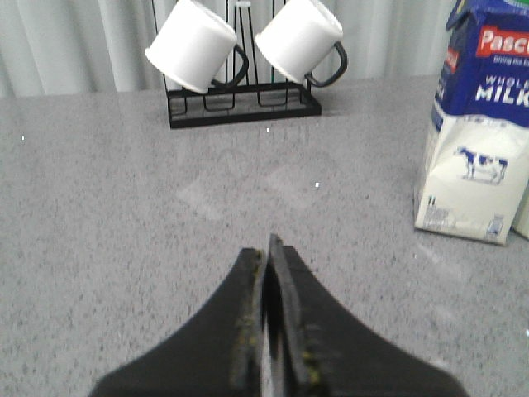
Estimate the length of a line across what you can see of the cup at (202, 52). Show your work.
Actual size ~ 12.1 cm
Edge pixels: (163, 26), (241, 78)
Size in pixels = sqrt((241 - 163)**2 + (78 - 26)**2) = 94 px
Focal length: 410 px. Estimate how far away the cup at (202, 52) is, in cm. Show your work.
Distance = focal length * actual size / size in pixels = 410 * 12.1 / 94 = 52.8 cm
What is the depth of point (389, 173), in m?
0.47
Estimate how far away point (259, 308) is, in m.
0.09
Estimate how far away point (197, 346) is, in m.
0.06
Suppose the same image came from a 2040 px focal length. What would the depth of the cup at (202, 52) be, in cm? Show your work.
Distance = focal length * actual size / size in pixels = 2040 * 12.1 / 94 = 262.6 cm
